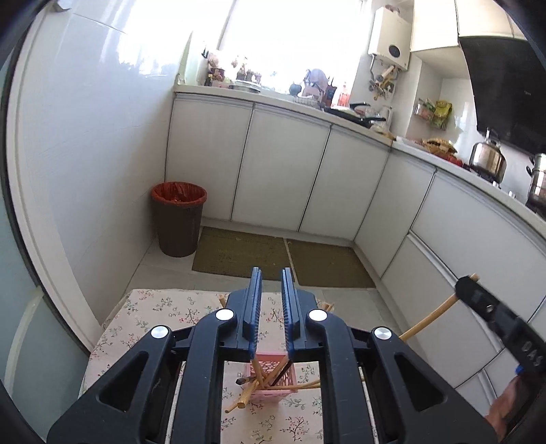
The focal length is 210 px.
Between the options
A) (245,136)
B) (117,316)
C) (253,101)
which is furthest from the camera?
(245,136)

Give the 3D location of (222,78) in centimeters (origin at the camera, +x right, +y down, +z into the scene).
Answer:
(-36.1, -102.9, 121.1)

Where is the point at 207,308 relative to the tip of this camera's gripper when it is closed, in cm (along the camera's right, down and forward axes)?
(-15.1, 16.2, 31.2)

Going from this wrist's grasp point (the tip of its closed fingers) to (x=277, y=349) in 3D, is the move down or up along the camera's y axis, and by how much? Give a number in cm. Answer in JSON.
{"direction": "down", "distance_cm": 24.0}

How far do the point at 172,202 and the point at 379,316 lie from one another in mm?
1080

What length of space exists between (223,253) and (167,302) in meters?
0.62

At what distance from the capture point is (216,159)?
0.99 meters

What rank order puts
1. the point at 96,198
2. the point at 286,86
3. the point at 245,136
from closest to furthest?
the point at 96,198, the point at 245,136, the point at 286,86

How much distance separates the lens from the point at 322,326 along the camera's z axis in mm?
72

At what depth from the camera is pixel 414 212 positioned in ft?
2.73

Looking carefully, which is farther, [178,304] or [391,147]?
[391,147]

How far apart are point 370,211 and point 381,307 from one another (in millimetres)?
585

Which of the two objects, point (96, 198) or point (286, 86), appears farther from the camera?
point (286, 86)

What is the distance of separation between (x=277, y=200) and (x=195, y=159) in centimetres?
48.8

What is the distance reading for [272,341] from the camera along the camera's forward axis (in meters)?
0.41

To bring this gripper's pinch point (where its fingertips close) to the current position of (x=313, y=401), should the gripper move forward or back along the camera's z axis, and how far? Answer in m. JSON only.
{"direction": "forward", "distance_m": 0.167}

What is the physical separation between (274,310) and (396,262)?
751mm

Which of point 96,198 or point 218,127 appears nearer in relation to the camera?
point 96,198

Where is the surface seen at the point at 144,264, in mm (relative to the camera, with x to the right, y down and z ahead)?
(-590, 189, 824)

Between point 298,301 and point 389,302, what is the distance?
1.10 metres

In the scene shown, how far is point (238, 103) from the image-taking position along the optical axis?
0.86 meters

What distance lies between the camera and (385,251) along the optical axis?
39.80 inches

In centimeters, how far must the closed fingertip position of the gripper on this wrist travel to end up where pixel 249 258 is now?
95.1

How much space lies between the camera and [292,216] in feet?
3.95

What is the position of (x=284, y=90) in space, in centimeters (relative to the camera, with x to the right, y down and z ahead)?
(8.3, -100.5, 136.5)

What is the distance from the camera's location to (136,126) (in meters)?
0.56

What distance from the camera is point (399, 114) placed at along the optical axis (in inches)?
49.71
